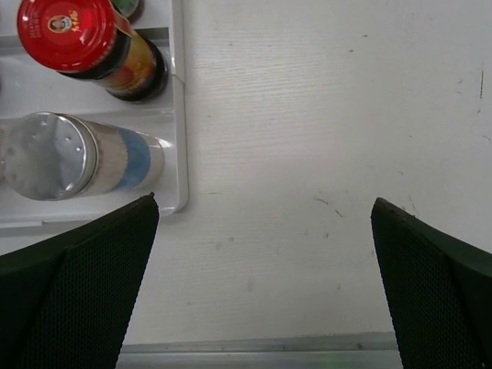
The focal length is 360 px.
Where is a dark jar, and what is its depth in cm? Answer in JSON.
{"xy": [71, 29], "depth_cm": 24.0}
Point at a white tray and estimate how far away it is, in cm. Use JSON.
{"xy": [32, 87], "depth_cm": 37.5}
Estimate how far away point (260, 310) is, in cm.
37.8
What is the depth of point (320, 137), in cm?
38.0
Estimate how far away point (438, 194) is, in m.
0.378
